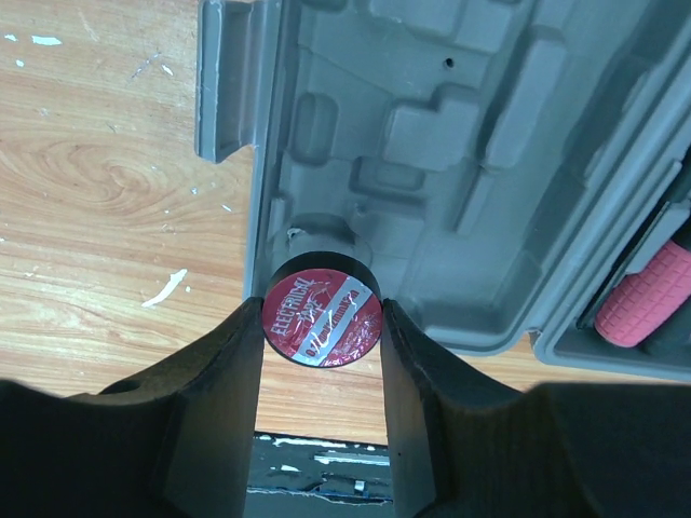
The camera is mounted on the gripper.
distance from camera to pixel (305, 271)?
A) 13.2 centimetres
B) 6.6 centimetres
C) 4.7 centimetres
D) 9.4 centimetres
A
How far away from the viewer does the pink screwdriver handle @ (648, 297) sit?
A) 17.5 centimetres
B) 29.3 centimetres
A
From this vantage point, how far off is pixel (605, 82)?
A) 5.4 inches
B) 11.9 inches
A
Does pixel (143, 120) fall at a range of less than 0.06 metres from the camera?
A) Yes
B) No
B
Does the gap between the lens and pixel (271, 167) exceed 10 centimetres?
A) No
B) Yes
B
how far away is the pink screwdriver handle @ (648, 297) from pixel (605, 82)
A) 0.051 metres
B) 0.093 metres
B
